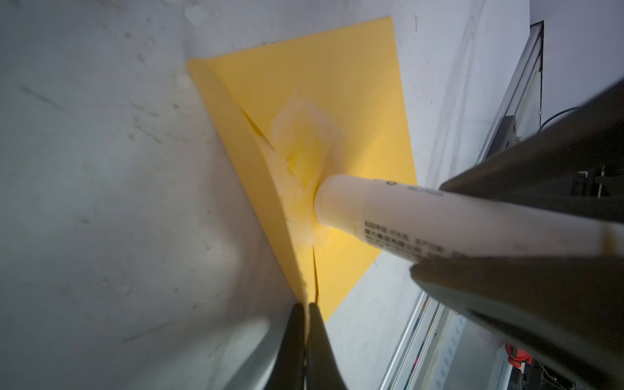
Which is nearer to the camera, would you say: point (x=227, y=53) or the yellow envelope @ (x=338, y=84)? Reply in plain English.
In this photo, of point (x=227, y=53) and the yellow envelope @ (x=338, y=84), the one closer to the camera is point (x=227, y=53).
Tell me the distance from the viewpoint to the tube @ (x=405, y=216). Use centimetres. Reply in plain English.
Relative to the camera, the tube @ (x=405, y=216) sits at a depth of 7.1 centimetres.
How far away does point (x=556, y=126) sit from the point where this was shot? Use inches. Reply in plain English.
Seen from the camera, point (x=556, y=126) lies at a depth of 2.1 inches.
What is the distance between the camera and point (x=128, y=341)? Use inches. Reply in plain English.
From the lens, point (x=128, y=341) is about 2.4 inches away.
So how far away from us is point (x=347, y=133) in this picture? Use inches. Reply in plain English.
Point (x=347, y=133) lies at roughly 4.0 inches from the camera.
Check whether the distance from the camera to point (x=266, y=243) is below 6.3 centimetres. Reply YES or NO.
NO
